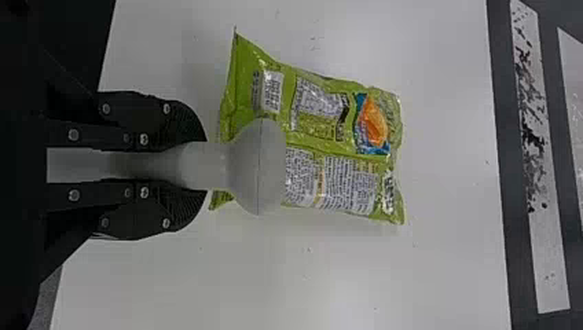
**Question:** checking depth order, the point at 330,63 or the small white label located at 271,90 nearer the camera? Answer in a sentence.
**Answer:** Between the point at 330,63 and the small white label located at 271,90, the one that comes first in depth is the small white label located at 271,90.

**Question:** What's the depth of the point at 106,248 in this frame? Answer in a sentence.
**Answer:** From the viewpoint of this photo, the point at 106,248 is 24.0 centimeters away.

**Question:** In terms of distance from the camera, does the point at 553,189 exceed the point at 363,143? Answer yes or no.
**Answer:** yes

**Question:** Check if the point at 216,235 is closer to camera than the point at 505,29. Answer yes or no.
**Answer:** yes

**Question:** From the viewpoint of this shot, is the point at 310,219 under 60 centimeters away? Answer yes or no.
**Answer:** yes

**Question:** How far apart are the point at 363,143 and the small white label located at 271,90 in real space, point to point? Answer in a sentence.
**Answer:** The small white label located at 271,90 lies at a distance from the point at 363,143 of about 11.8 centimeters.

